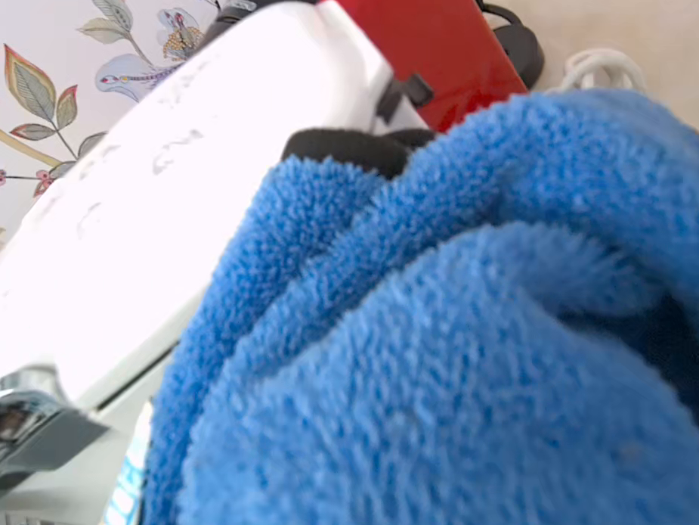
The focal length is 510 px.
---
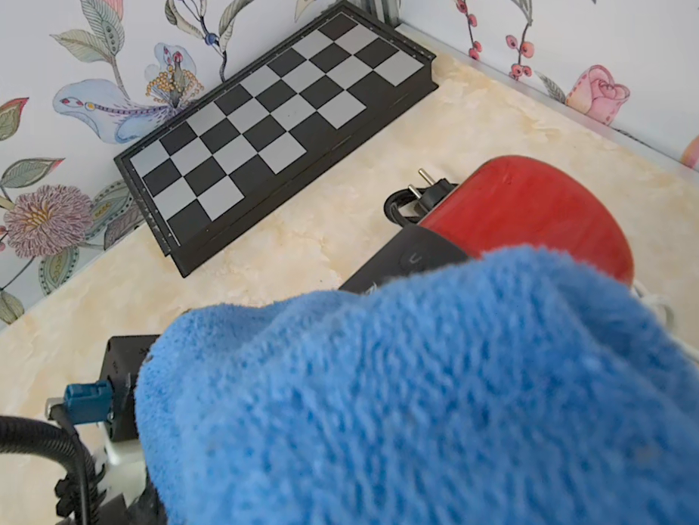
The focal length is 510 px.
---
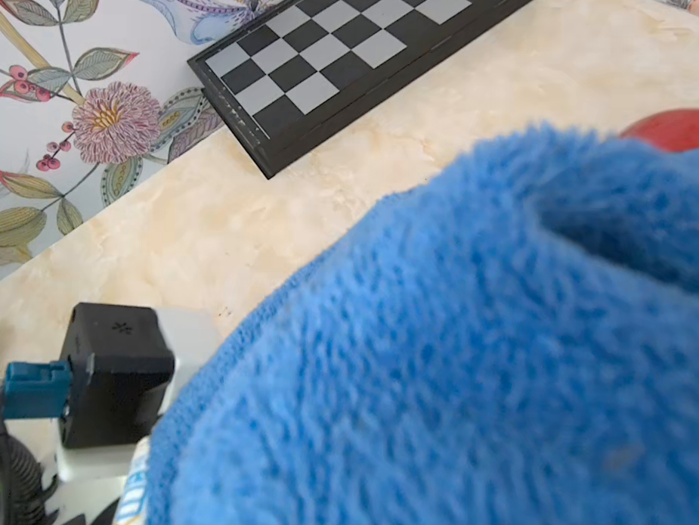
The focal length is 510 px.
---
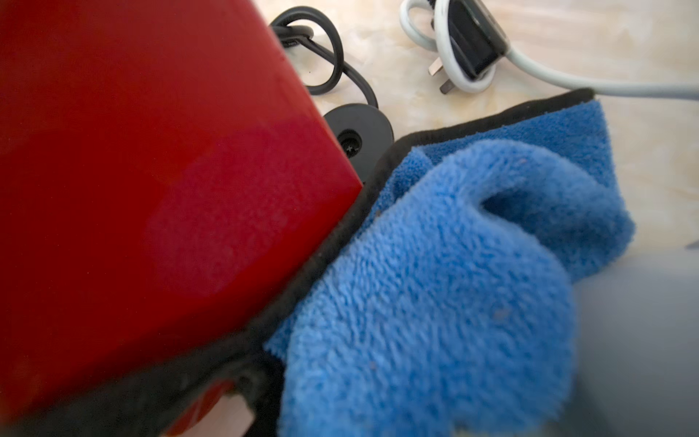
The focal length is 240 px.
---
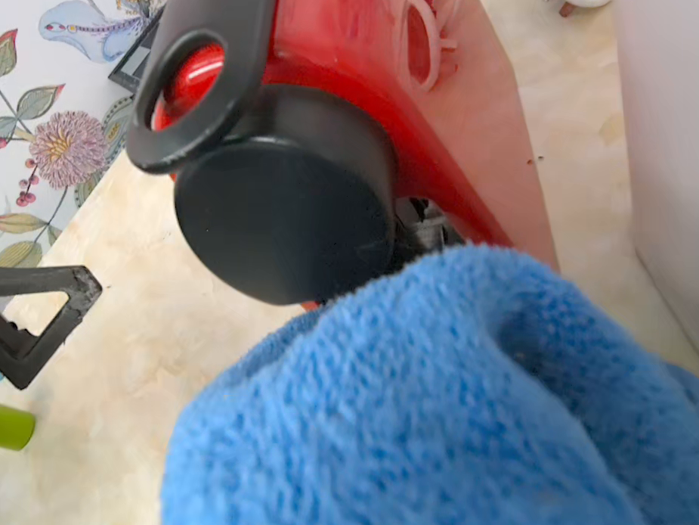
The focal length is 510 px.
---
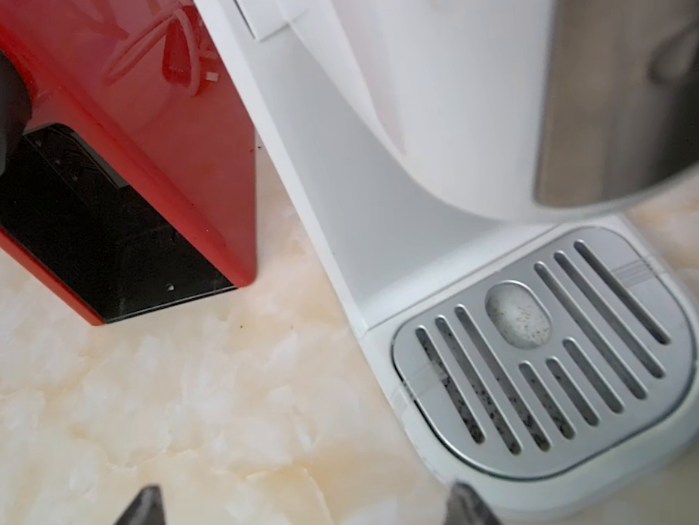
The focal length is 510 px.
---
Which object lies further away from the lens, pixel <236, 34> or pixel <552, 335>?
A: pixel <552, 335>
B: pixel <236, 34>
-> A
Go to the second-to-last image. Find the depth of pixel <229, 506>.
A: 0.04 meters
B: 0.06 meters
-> B
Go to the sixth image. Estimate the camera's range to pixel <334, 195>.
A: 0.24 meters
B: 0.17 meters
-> B
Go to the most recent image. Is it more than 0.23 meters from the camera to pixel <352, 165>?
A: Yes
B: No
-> B
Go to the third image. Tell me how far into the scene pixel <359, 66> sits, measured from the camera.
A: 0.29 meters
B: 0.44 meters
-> B
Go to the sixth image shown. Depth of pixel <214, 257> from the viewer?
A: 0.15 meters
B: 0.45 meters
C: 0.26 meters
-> C
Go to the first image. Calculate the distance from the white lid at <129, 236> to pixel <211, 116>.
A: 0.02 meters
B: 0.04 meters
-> B
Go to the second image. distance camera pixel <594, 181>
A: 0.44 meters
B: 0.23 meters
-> A
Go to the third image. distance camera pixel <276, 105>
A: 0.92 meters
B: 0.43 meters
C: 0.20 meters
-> B
